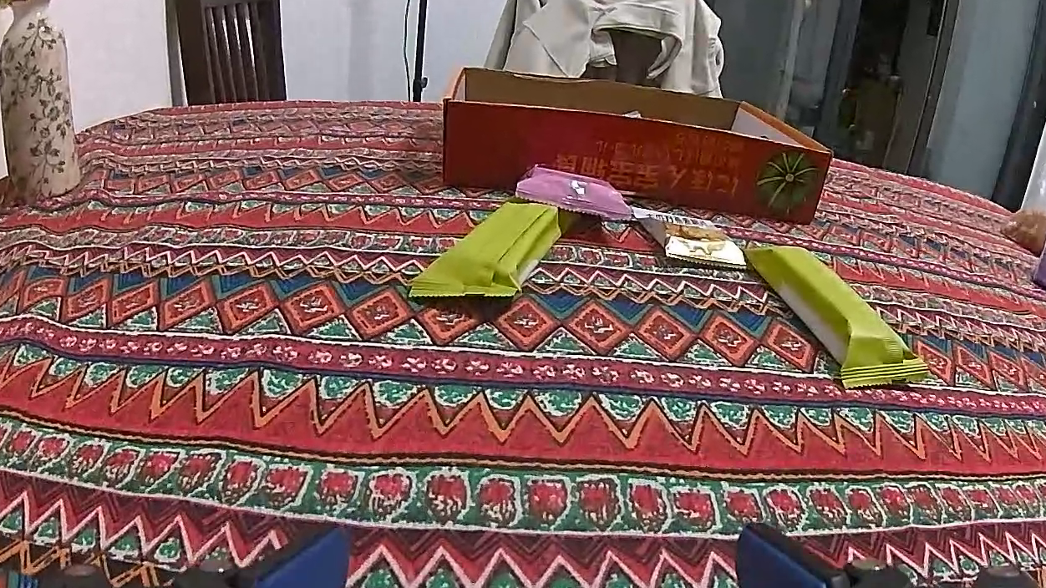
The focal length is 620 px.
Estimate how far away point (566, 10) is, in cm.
120.1
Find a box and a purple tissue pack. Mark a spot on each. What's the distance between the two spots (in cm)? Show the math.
Box: pixel (695, 153), depth ≈ 45.1 cm
Purple tissue pack: pixel (546, 187), depth ≈ 38.3 cm
Offset across the image ≈ 12.7 cm
Depth offset = 45.1 - 38.3 = 6.8 cm
Straight-line distance = √(offset across the image² + depth offset²) = √(12.7² + 6.8²) = 14.4 cm
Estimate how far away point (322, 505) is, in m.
0.189
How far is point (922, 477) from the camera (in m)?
0.231
